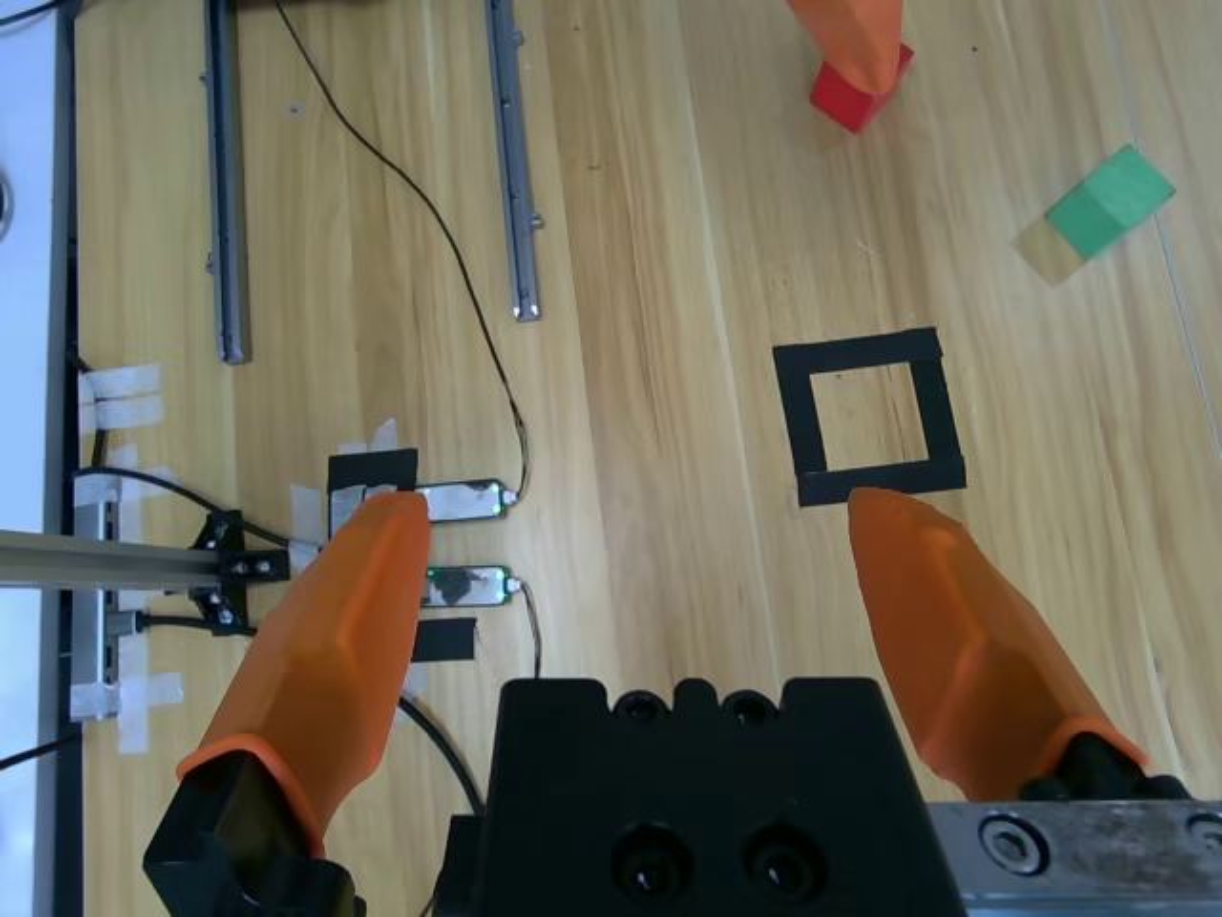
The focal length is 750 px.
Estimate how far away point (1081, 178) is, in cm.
47.8
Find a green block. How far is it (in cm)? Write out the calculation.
Position in the image: (1127, 190)
Edges: (1088, 179), (1131, 227)
Apparent span = √((1131 − 1088)² + (227 − 179)²) = 64 px
Actual span ≈ 3.8 cm
Distance = focal length × actual span / apparent span = 750 × 3.8 / 64 = 44.5 cm
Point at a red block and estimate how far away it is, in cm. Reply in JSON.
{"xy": [850, 106], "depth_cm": 47.0}
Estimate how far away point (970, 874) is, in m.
0.07
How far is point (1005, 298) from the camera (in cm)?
46.7
